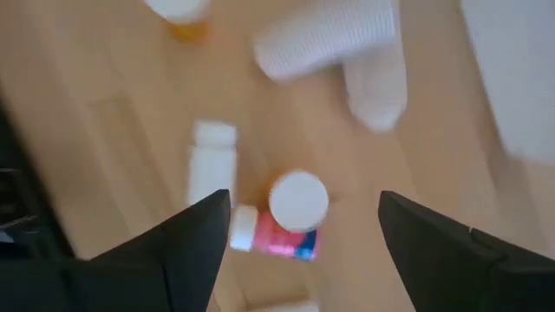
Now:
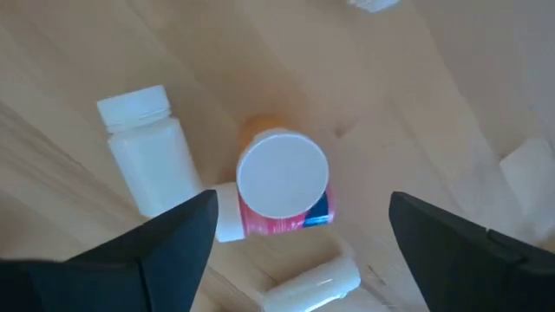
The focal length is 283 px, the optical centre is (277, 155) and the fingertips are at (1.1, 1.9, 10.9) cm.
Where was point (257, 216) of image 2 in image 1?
[267, 230]
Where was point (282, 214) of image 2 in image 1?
[291, 224]
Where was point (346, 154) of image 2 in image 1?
[334, 216]
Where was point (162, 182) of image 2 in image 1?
[214, 185]
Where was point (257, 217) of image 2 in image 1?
[266, 231]
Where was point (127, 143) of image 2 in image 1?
[202, 153]
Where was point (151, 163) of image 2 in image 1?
[213, 170]
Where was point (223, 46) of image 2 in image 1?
[277, 119]
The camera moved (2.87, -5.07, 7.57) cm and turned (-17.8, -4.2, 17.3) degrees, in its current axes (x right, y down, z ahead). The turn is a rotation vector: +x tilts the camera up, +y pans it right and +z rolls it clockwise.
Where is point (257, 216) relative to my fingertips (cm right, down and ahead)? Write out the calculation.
In image 1: (267, 230)
Lens distortion: small
With the camera's turn undone = (267, 230) rotated by (17.8, 4.2, -17.3) degrees = (297, 138)
Disparity in y = 138 - 216 = -78 px
Pixels from centre = 138 - 155 = -17 px
Depth = (focal length · move down - pixels from centre · move ahead) / disparity = (283 · (-5.07) - (-17) · 7.57) / (-78) = (-1434.81 - (-128.69)) / (-78) = -1306.12 / (-78) = 16.7 cm
Right of the camera = (x - centre x) · depth / focal length = (257 - 277) · 16.7 / 283 = -1.2 cm
Down from the camera = (y - centre y) · depth / focal length = (216 - 155) · 16.7 / 283 = 3.6 cm
From the fingertips = (right, down, depth) - fingertips = (-1.2, 3.6, 16.7) - (1.1, 1.9, 10.9) = (-2.3, 1.7, 5.8) cm
Between the fingers? no
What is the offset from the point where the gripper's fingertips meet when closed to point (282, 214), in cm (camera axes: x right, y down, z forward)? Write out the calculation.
In image 1: (291, 224)
Lens distortion: small
With the camera's turn undone = (291, 224) rotated by (17.8, 4.2, -17.3) degrees = (318, 126)
Disparity in y = 126 - 214 = -88 px
Pixels from centre = 126 - 155 = -29 px
Depth = (focal length · move down - pixels from centre · move ahead) / disparity = (283 · (-5.07) - (-29) · 7.57) / (-88) = (-1434.81 - (-219.53)) / (-88) = -1215.28 / (-88) = 13.8 cm
Right of the camera = (x - centre x) · depth / focal length = (282 - 277) · 13.8 / 283 = 0.2 cm
Down from the camera = (y - centre y) · depth / focal length = (214 - 155) · 13.8 / 283 = 2.9 cm
From the fingertips = (right, down, depth) - fingertips = (0.2, 2.9, 13.8) - (1.1, 1.9, 10.9) = (-0.9, 1.0, 2.9) cm
Between the fingers? no
